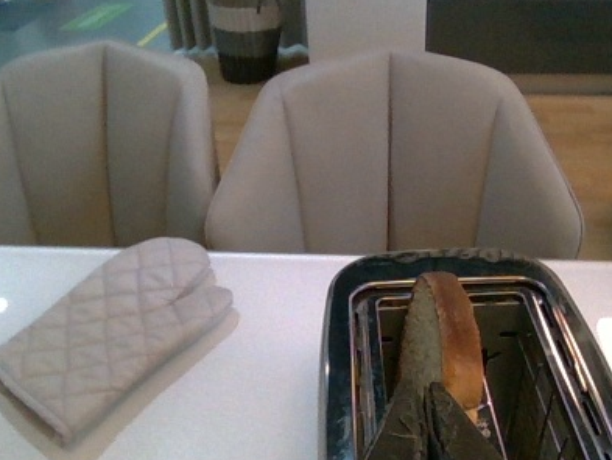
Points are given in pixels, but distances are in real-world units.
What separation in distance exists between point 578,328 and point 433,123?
549 mm

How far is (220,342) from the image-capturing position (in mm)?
629

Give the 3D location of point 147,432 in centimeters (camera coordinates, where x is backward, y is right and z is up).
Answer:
(-53.9, -13.6, -17.4)

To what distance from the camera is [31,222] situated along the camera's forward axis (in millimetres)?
1033

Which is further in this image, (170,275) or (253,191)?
(253,191)

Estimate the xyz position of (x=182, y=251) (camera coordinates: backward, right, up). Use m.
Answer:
(-0.722, -0.138, -0.026)

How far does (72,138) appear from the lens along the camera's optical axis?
0.99 m

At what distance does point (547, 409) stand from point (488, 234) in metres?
0.55

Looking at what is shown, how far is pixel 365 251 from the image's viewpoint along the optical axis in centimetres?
89.2

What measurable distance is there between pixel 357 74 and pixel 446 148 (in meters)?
0.16

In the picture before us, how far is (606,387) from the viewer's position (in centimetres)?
29.9

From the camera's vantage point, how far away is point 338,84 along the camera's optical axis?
0.85m

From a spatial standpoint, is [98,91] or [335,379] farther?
[98,91]

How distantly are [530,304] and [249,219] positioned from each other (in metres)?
0.52

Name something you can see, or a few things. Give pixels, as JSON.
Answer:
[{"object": "toaster", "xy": [492, 412]}]

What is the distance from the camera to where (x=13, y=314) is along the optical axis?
69.2 centimetres

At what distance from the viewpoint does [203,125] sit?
2.923 ft

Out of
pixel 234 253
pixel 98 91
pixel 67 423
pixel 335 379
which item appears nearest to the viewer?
pixel 335 379
